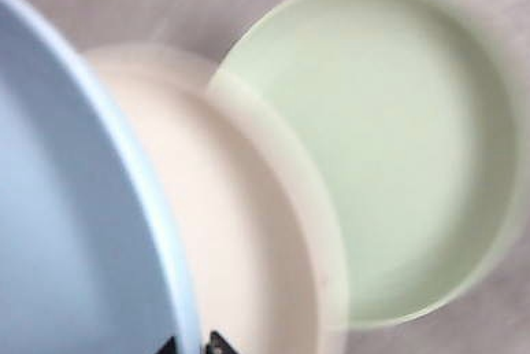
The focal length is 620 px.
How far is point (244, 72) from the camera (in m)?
0.379
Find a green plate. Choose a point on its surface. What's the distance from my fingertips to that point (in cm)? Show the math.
Where the fingertips would meet: pixel (196, 353), depth ≈ 13.3 cm
Green plate: pixel (400, 96), depth ≈ 36.0 cm
Ahead = object depth - fingertip depth = 36.0 - 13.3 = 22.7 cm
Right of the fingertips ≈ 11.8 cm
Down from the fingertips ≈ -10.2 cm
Straight-line distance = √(ahead² + right² + down²) = √(22.7² + 11.8² + (-10.2)²) = 27.5 cm
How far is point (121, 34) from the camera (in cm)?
48.1
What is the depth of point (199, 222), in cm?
27.6
